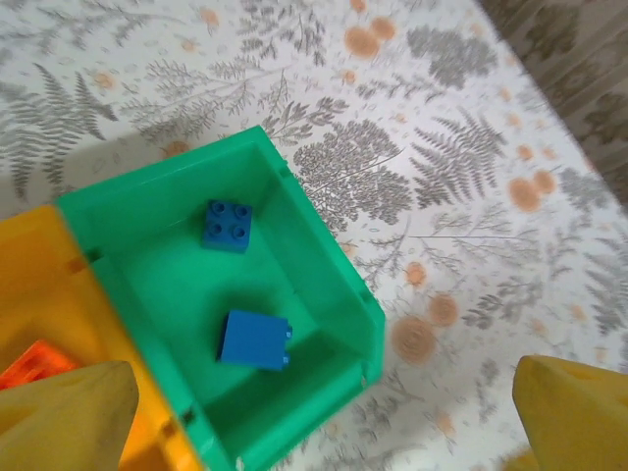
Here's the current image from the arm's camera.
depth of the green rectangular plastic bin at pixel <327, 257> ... 9.0 inches.
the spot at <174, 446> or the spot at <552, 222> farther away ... The spot at <552, 222>.
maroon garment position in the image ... No maroon garment in view.
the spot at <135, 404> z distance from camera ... 3.7 inches.
